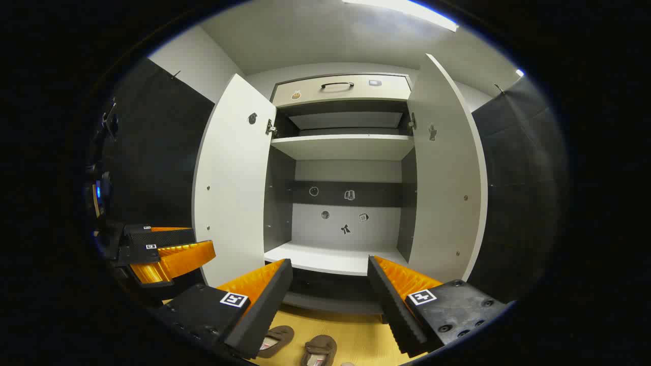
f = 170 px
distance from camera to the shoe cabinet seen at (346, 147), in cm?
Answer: 57 centimeters
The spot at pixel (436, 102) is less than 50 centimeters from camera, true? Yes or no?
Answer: Yes
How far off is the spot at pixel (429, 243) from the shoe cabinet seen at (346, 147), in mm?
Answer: 442 millimeters
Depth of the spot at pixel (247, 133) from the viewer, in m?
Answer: 0.40 meters
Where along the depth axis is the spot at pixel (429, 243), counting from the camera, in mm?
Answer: 288 millimeters
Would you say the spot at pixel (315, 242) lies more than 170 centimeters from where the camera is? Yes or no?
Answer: No
